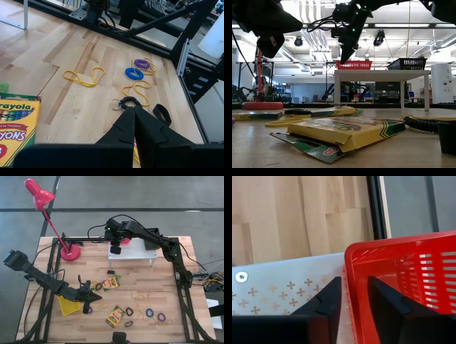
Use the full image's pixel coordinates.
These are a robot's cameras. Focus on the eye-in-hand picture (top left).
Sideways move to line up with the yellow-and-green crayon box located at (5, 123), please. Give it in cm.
16.9 centimetres to the left

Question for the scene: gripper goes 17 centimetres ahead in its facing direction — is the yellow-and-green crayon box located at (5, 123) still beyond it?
no

